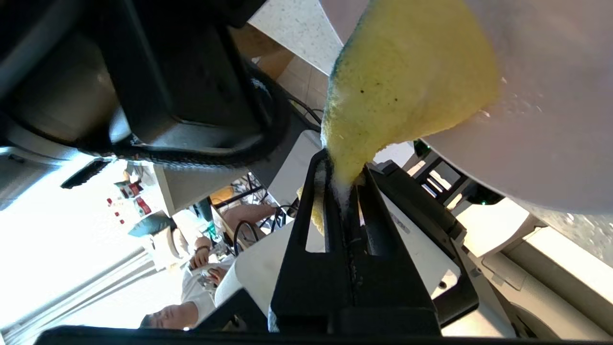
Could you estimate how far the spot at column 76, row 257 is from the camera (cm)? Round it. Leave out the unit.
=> 314
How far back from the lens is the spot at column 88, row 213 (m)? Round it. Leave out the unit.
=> 3.03
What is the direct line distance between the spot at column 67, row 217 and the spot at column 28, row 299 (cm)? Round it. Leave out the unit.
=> 93
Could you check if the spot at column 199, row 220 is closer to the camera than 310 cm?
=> Yes
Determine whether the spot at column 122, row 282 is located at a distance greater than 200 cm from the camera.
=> Yes
